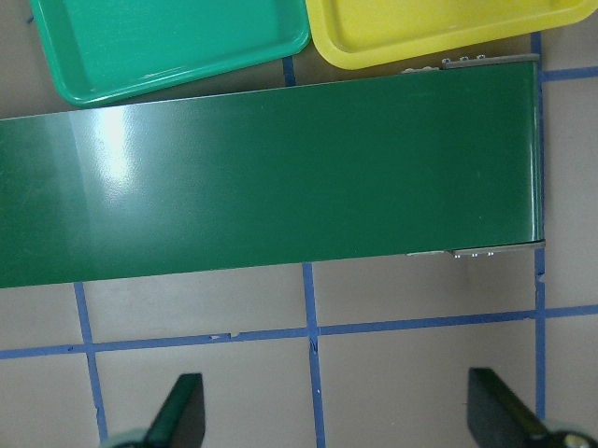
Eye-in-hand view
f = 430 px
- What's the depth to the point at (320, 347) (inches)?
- I'd say 18 in.
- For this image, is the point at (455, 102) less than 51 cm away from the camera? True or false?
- true
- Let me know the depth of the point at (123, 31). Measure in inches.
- The point at (123, 31) sits about 17 in away.
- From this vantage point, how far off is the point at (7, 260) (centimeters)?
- I'd estimate 39 cm.
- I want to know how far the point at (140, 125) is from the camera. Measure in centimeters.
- 37 cm or so.
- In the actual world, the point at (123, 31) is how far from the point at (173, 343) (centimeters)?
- Around 32 cm, point to point.
